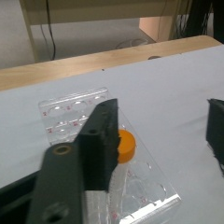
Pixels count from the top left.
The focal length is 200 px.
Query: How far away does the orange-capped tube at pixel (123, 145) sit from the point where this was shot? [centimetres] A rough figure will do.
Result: 11 centimetres, roughly.
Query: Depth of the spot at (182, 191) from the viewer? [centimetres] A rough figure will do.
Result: About 23 centimetres from the camera.
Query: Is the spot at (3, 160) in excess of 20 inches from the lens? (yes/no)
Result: no
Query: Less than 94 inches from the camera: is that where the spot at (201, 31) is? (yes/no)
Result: yes
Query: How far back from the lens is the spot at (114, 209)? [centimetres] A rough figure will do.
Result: Approximately 15 centimetres.
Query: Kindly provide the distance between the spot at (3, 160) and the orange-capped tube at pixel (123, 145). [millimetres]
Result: They're about 206 millimetres apart.
